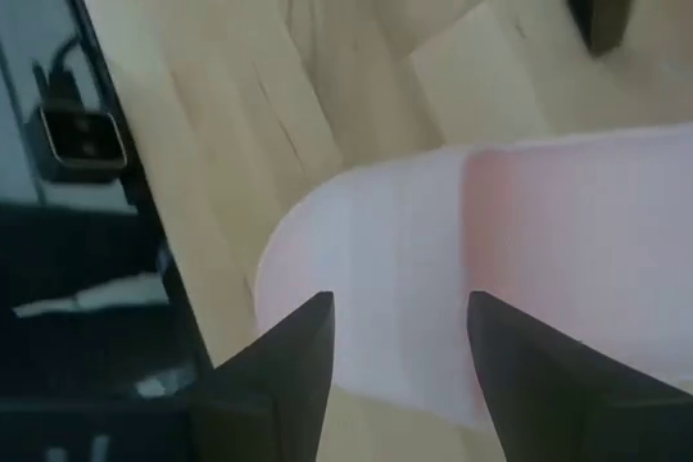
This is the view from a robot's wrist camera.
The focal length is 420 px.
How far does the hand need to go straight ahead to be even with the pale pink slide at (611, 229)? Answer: about 3.6 centimetres
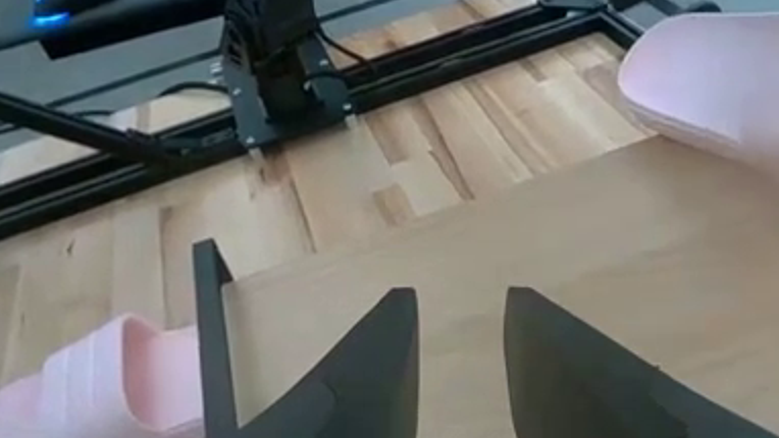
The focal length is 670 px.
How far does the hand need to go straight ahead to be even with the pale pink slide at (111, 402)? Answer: about 26.2 centimetres
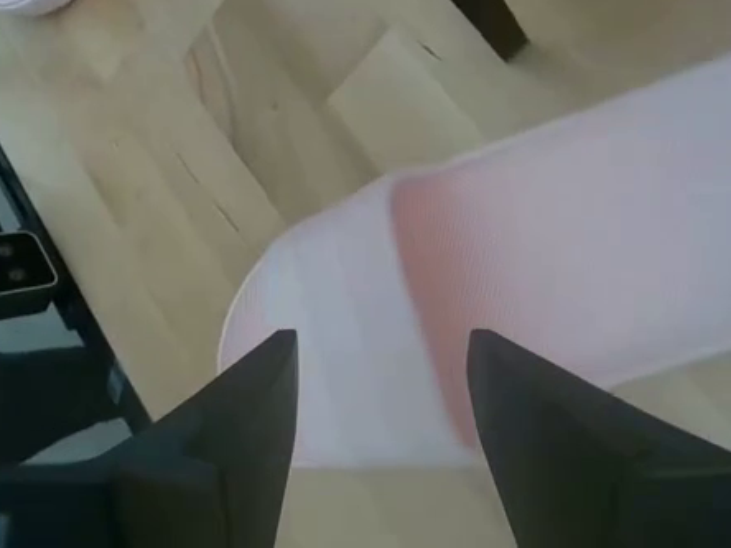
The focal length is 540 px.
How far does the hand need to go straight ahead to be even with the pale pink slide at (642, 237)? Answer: about 7.1 centimetres
